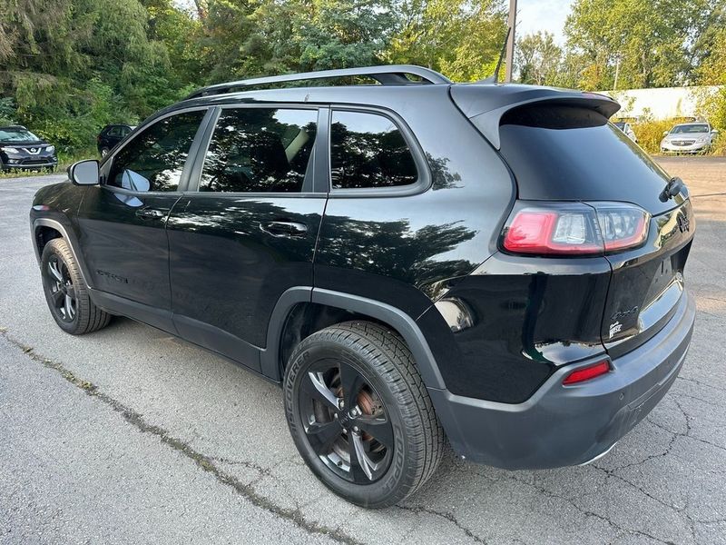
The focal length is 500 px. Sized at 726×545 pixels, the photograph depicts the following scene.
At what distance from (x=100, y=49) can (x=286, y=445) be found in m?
28.4

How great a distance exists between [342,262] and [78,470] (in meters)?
1.68

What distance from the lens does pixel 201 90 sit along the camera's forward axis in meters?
3.09

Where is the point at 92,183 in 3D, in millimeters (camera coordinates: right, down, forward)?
(-1830, -604, 3355)

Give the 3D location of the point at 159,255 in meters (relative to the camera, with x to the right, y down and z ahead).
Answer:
(-1.21, -0.10, 2.96)

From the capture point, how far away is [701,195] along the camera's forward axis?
1173 cm

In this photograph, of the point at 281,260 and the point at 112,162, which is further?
the point at 112,162

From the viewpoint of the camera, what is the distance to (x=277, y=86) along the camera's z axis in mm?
3465

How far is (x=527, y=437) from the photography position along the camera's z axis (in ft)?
5.71

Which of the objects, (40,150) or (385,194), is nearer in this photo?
(385,194)

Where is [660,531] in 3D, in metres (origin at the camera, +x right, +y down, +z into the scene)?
(1.22, 1.06, 2.03)

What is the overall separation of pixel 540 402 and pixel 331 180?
1.26 meters

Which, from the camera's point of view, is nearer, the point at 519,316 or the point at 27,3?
the point at 519,316

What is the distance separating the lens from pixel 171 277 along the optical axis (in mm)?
2928

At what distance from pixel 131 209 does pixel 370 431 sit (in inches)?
82.9

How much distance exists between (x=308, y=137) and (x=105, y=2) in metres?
27.7

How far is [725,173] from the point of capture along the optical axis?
1652 centimetres

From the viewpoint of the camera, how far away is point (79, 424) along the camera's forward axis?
110 inches

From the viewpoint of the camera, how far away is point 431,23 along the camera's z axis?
33.4m

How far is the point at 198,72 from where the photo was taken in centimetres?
3228

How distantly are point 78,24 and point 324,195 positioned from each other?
87.4ft

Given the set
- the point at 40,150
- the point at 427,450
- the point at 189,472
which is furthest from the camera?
the point at 40,150

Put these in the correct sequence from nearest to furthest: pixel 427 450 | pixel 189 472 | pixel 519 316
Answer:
pixel 519 316 → pixel 427 450 → pixel 189 472
